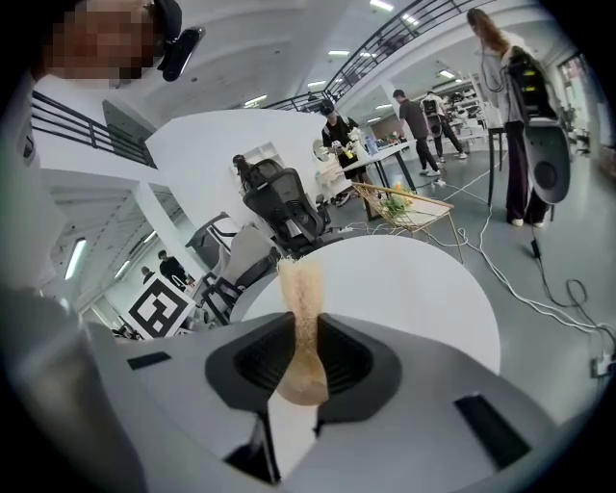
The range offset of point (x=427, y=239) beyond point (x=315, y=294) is 0.95 metres.
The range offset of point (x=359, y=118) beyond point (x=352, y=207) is 1.68 metres.
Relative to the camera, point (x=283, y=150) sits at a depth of 2.85 metres.
